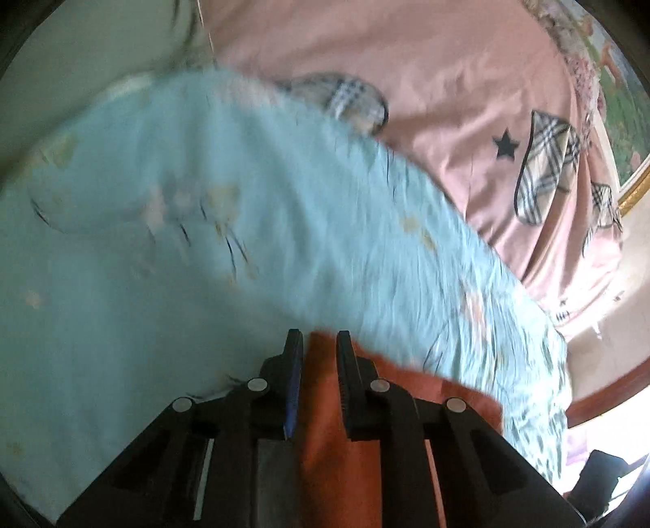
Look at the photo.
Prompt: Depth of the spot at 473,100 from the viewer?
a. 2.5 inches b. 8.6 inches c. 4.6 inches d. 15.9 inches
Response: b. 8.6 inches

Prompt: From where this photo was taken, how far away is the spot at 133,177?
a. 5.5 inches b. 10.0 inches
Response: a. 5.5 inches

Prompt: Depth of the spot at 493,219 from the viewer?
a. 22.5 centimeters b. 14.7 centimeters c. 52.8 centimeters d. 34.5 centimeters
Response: d. 34.5 centimeters

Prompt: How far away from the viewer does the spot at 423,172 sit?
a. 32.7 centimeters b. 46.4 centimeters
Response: a. 32.7 centimeters

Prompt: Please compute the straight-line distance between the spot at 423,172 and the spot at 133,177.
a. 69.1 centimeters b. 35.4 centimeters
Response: b. 35.4 centimeters

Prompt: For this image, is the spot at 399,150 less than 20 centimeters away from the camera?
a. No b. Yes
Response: a. No

